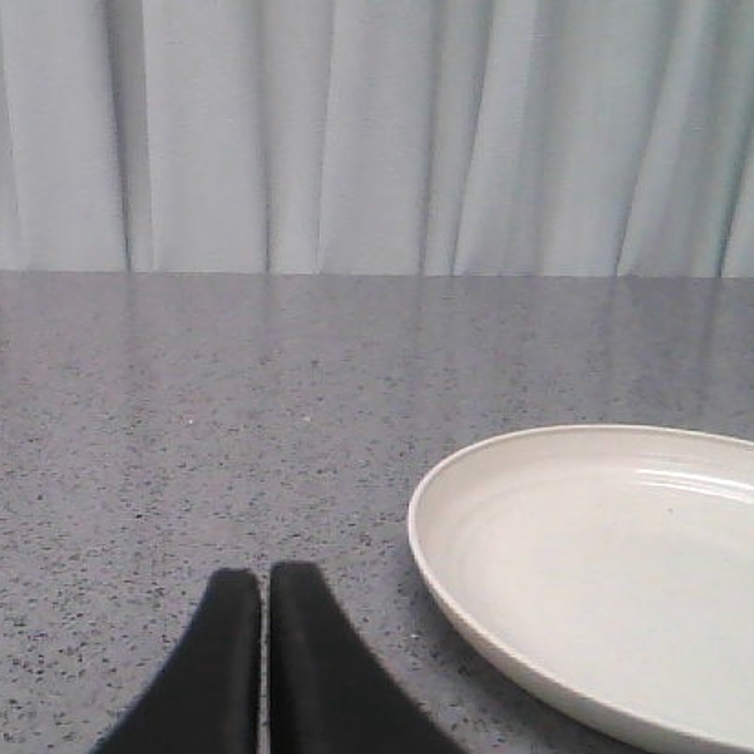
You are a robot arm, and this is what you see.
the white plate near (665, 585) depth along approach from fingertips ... 172 millimeters
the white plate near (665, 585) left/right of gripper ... right
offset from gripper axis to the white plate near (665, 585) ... right 146 millimeters; down 106 millimeters
